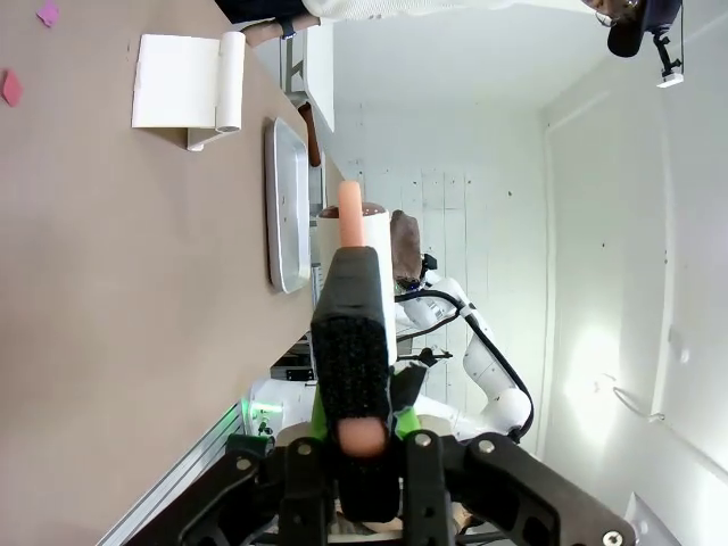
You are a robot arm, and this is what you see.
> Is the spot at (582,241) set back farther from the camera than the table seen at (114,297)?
Yep
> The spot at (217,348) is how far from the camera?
54.0 cm
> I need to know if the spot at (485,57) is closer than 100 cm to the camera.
Nope
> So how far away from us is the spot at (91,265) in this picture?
28.1 cm
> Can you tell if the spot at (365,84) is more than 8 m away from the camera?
Nope
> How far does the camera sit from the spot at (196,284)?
47.9 cm
